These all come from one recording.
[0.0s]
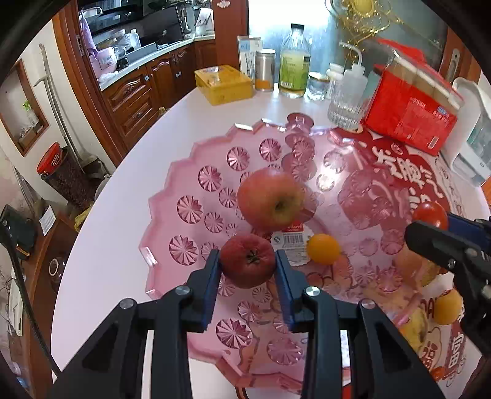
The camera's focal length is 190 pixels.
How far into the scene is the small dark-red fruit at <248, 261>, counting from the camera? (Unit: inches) 3.9
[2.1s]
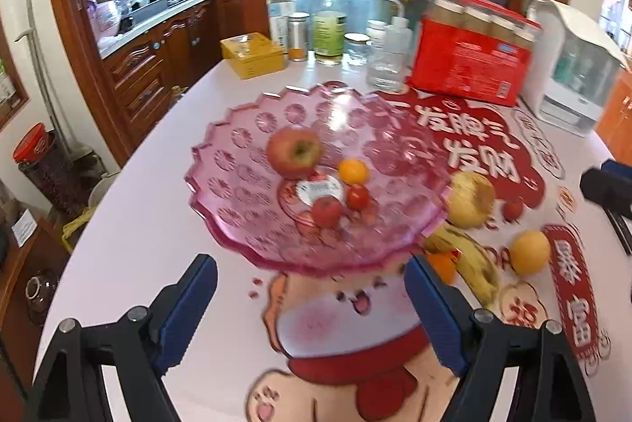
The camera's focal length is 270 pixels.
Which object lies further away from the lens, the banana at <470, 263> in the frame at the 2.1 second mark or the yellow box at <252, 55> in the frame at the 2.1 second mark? yellow box
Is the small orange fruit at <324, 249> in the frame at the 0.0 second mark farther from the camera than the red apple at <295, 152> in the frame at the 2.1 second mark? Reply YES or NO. NO.
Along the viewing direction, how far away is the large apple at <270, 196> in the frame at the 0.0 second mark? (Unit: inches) 6.7
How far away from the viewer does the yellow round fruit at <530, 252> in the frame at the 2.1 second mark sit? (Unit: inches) 8.6
